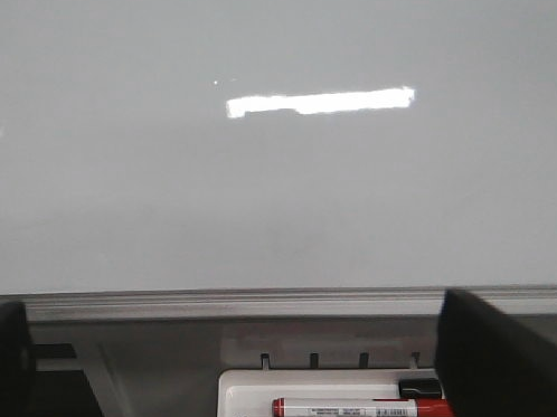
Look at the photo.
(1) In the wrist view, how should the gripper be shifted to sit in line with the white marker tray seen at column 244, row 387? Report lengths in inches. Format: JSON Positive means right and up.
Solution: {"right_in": 0.4, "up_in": -9.6}
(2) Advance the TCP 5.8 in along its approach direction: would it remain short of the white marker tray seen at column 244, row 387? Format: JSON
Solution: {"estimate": true}
